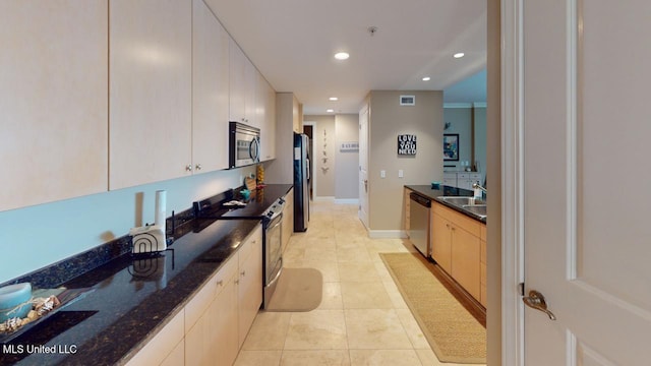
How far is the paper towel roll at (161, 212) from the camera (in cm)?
181.5
